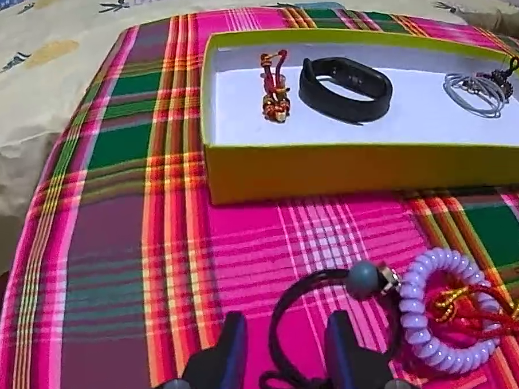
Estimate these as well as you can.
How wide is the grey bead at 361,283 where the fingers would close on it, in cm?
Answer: 1.4cm.
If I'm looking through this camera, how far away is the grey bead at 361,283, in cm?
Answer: 13.3cm.
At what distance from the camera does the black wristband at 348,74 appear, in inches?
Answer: 9.0in.
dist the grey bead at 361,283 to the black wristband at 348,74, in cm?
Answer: 16.4cm.
